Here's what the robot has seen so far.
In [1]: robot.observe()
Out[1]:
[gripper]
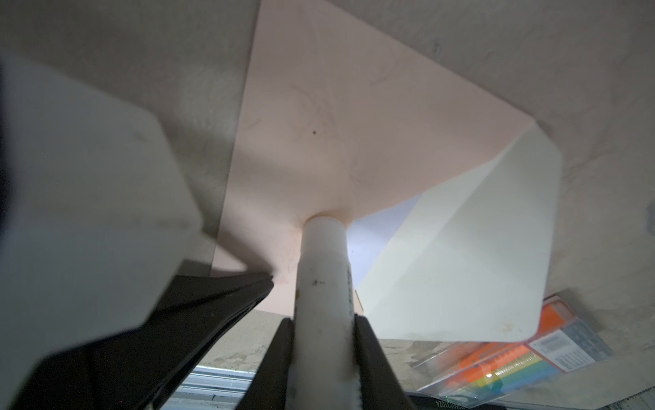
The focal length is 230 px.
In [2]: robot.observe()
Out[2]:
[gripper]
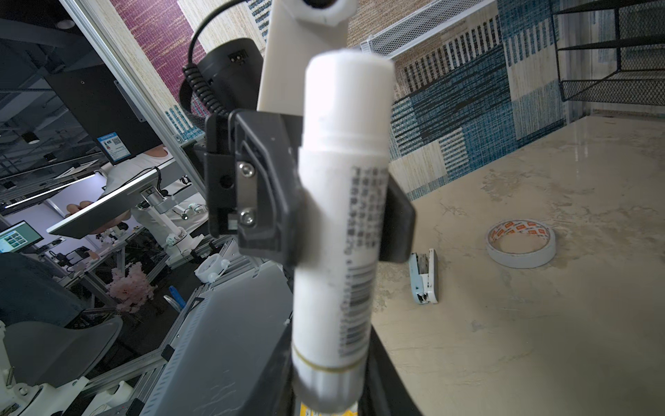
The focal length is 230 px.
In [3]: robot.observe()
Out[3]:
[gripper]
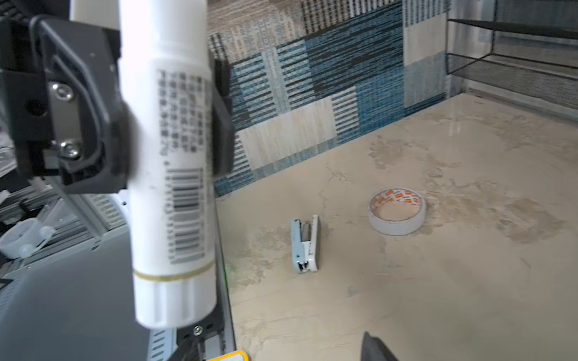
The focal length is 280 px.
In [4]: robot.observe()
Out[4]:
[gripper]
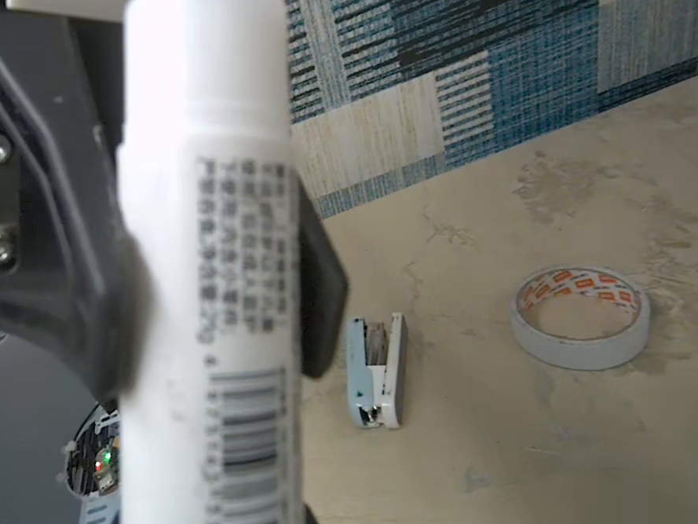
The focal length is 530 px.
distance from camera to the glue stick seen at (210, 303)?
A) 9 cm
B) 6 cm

B

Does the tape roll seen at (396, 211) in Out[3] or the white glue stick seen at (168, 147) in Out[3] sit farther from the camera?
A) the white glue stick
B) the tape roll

B

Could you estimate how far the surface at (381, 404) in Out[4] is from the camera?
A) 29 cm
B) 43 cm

B

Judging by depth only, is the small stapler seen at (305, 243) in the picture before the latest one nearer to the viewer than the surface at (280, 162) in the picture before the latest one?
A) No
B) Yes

B

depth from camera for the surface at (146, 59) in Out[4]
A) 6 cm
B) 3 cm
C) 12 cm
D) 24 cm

A

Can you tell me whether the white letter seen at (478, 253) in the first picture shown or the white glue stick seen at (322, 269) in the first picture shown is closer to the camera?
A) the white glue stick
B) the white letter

A

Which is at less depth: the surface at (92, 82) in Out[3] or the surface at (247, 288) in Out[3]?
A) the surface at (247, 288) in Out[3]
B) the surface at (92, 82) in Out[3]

B

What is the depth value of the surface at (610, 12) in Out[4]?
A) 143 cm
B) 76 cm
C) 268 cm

B

